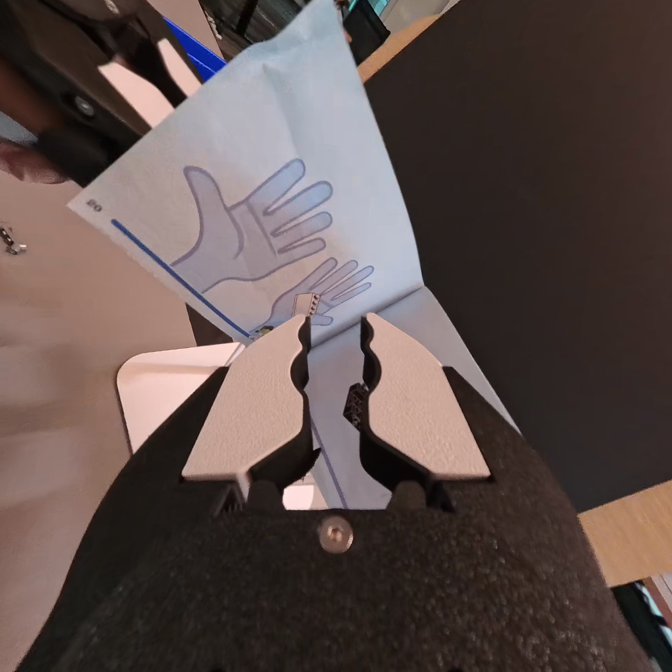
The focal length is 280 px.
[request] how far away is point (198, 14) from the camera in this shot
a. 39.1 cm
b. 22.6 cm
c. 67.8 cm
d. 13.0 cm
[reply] c
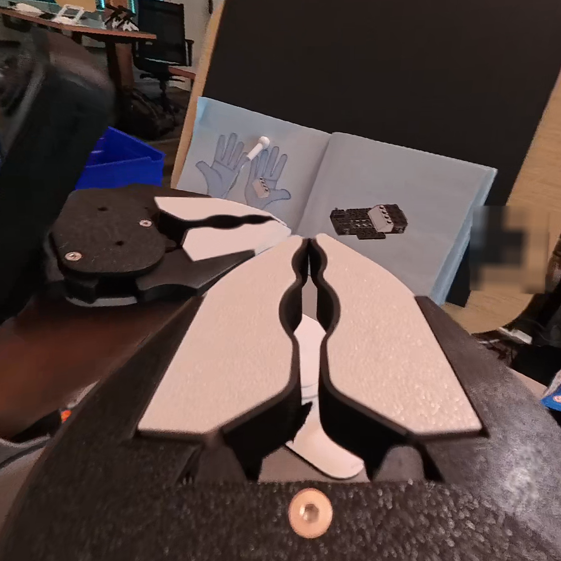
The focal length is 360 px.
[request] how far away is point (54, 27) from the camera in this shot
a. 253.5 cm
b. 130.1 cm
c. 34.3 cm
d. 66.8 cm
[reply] a
